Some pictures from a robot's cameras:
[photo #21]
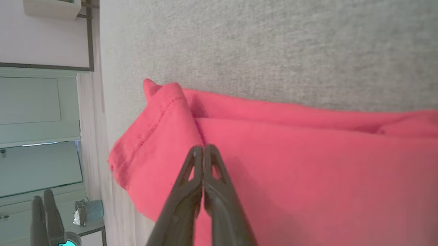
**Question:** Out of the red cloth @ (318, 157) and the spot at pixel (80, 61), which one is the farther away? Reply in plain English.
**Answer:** From the camera's viewpoint, the farther of the red cloth @ (318, 157) and the spot at pixel (80, 61) is the spot at pixel (80, 61).

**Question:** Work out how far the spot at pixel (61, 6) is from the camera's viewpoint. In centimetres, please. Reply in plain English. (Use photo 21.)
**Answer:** The camera is separated from the spot at pixel (61, 6) by 153.2 cm.

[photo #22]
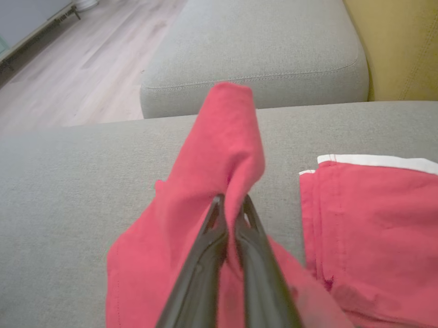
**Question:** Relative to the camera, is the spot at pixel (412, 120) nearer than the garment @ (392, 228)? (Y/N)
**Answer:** N

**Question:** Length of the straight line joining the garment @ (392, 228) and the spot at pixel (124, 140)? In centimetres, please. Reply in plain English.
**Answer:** The straight-line distance between the garment @ (392, 228) and the spot at pixel (124, 140) is 38.5 cm.

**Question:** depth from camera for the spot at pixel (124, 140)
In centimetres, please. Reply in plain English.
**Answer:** The spot at pixel (124, 140) has a depth from the camera of 39.4 cm.

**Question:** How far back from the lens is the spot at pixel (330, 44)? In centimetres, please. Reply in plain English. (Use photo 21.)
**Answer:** Looking through the camera, the spot at pixel (330, 44) is about 9.1 cm away.

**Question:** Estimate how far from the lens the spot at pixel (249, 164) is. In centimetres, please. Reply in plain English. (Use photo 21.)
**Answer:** The spot at pixel (249, 164) lies at roughly 10.5 cm from the camera.

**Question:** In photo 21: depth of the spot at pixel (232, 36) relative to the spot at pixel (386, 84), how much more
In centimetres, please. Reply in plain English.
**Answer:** The spot at pixel (232, 36) is farther from the camera than the spot at pixel (386, 84) by 5.4 cm.

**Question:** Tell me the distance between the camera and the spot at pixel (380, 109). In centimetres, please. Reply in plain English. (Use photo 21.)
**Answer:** The spot at pixel (380, 109) sits 8.0 cm from the camera.

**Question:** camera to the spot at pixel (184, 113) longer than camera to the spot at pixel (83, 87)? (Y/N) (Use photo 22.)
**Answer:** N

